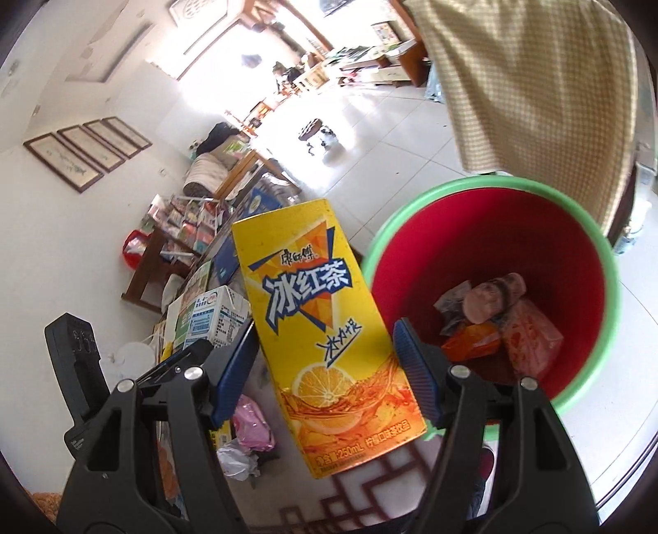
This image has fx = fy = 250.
Input: How far away from the viewer does the point at 173,360 sit? Reply in plain English.
Output: 0.161 meters.
Input: How far away from the viewer does the yellow iced-tea carton at 325,329 sit? Reply in plain English.
Output: 0.108 meters.
Input: How far away from the viewer does the point at 216,418 sit? Reply in plain English.
Output: 0.061 meters.
Input: How far away from the viewer does the point at 182,130 sit? Reply in plain English.
Output: 2.907 meters.
Input: How far away from the viewer does the point at 189,135 sit? Reply in plain English.
Output: 3.008 meters.
Input: How far away from the viewer does the point at 304,407 sit? Reply in plain English.
Output: 0.095 meters.
